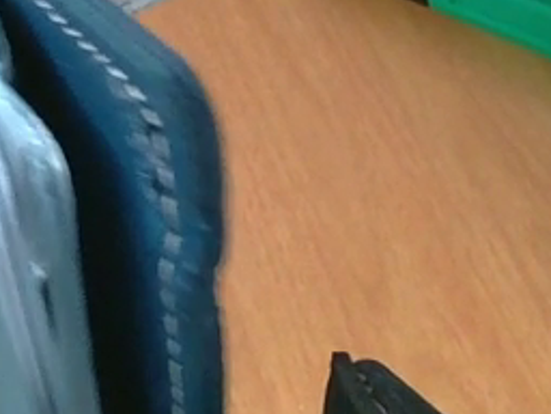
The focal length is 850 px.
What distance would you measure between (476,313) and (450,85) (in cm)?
15.5

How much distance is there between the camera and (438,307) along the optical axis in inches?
19.70

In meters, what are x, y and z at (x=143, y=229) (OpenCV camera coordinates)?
(-0.012, 0.002, 0.079)

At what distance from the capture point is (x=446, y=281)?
0.506 metres

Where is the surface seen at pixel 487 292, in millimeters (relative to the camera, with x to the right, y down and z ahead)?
(113, 45, 497)

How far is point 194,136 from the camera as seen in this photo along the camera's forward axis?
72mm

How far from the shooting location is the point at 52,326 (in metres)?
0.086

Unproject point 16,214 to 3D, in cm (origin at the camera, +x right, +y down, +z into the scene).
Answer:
(-2.6, 0.1, 8.2)

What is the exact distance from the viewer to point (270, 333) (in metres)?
0.521

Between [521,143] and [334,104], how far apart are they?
12.2 centimetres

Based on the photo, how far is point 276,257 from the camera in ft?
1.783

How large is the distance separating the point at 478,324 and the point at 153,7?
0.364 m

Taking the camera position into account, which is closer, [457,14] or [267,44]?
[457,14]

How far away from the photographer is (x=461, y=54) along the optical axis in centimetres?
57.4

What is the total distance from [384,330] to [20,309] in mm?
431

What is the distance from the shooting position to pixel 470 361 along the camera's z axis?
1.579 ft

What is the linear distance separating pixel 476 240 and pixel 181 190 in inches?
17.95

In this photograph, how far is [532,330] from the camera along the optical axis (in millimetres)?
480

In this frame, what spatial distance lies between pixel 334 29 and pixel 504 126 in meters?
0.144
